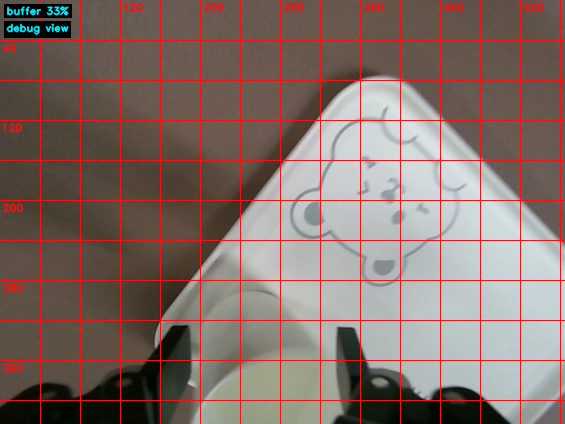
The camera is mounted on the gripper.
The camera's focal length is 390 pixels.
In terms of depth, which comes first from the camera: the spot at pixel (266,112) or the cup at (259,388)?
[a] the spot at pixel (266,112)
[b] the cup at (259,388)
[b]
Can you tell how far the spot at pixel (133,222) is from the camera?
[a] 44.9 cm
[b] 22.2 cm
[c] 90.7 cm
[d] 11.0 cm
[b]
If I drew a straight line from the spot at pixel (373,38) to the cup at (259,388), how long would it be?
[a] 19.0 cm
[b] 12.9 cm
[a]
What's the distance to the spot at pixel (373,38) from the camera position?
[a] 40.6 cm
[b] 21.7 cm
[b]
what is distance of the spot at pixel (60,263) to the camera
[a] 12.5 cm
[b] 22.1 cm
[b]
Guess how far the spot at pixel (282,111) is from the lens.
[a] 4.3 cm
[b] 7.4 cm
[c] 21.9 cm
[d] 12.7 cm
[c]
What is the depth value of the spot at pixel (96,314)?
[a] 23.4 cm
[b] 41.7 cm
[a]
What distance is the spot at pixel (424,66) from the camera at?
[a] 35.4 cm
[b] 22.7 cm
[b]
